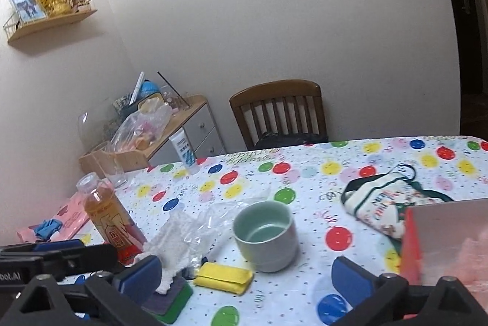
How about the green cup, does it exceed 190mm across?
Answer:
no
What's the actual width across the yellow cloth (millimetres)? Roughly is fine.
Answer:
38mm
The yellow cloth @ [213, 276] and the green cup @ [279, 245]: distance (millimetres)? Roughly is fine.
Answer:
115mm
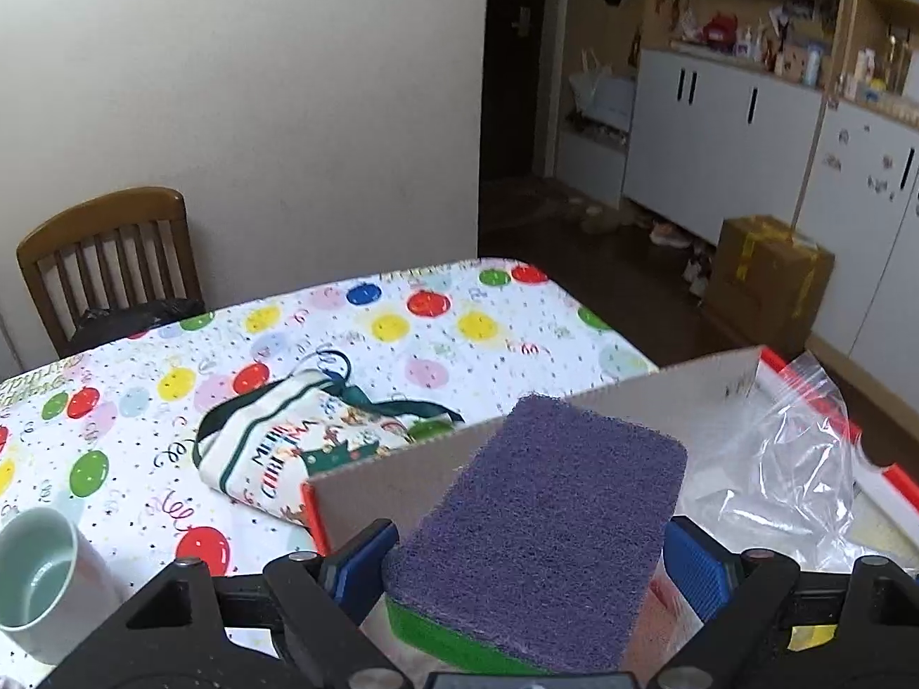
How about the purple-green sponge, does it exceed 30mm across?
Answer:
yes
